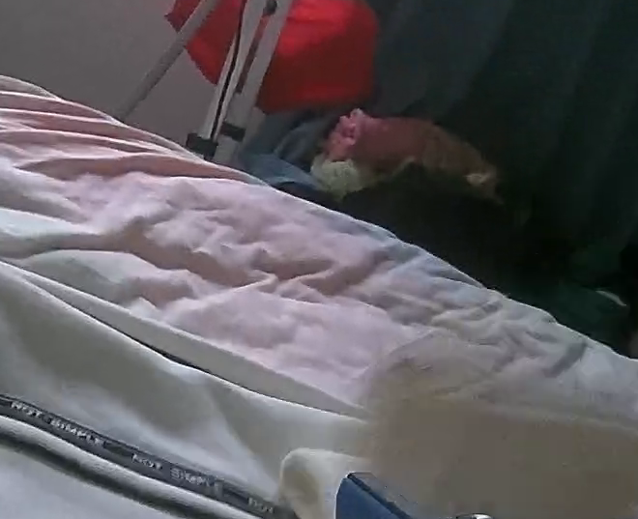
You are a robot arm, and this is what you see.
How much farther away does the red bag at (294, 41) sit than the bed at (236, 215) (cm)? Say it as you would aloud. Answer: seventy-two centimetres
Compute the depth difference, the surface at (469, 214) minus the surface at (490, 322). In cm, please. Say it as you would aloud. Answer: fifty-five centimetres
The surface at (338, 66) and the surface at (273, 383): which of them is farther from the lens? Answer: the surface at (338, 66)
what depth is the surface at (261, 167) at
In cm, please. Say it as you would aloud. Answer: one hundred fifty centimetres
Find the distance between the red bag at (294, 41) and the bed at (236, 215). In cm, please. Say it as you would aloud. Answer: eighty-one centimetres
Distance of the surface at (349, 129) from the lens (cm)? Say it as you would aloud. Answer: one hundred forty-eight centimetres
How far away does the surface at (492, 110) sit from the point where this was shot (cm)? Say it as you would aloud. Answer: one hundred sixty-six centimetres
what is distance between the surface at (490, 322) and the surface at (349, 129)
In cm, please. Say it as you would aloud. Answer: eighty-six centimetres
